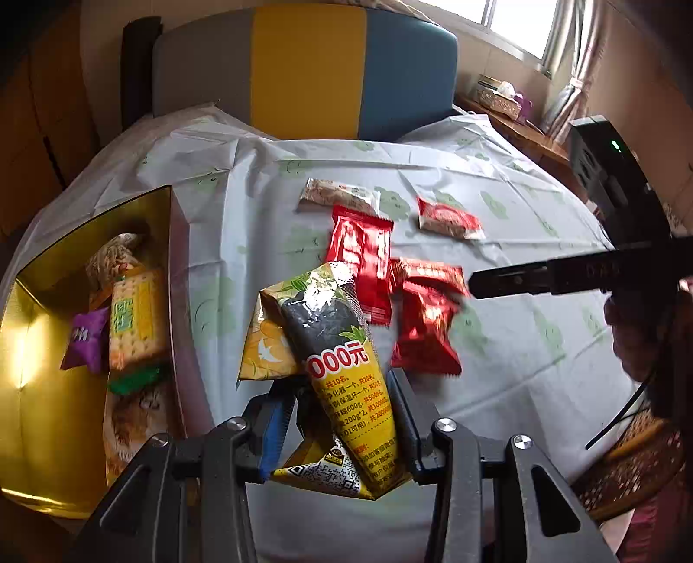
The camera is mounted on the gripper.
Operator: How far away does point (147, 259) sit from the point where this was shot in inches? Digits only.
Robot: 8.5
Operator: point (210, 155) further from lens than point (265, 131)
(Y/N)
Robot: N
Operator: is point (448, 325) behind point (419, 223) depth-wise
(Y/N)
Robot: N
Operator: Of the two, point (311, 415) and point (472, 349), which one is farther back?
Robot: point (472, 349)
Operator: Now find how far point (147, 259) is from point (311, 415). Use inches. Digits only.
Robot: 9.2
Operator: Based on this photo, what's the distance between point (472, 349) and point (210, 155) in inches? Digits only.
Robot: 17.1
